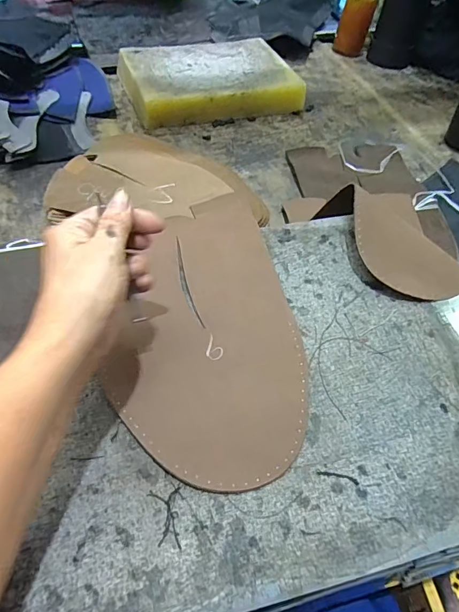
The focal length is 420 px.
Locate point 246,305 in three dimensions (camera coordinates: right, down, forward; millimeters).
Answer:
(15, -1, 360)

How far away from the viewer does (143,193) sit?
20.41 inches

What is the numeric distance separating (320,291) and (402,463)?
0.16 metres

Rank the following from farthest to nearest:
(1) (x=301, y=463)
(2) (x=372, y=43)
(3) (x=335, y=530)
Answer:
(2) (x=372, y=43) → (1) (x=301, y=463) → (3) (x=335, y=530)

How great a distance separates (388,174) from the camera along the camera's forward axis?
628 mm

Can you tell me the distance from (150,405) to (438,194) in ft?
1.66

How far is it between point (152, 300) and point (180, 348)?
0.05 m

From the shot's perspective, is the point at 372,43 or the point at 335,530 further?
the point at 372,43

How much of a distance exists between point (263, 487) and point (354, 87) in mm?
805

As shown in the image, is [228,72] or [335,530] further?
[228,72]

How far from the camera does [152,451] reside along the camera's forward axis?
0.28 metres

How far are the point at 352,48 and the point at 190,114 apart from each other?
472 mm

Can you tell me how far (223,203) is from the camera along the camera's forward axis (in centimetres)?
44.7

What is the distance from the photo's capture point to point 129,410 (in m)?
0.30

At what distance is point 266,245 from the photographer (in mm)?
404

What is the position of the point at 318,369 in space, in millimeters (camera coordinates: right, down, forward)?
(71, 51, 330)

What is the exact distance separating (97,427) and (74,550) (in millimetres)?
77

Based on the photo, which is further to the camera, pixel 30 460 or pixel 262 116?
pixel 262 116

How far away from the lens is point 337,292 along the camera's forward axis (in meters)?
0.38

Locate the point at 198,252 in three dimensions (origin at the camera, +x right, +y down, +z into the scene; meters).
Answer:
(-0.030, -0.050, 0.392)

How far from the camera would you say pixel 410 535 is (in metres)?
0.26

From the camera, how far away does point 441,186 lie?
0.61 m

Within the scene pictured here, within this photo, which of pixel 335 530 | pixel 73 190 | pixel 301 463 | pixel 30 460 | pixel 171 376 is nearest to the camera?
pixel 30 460
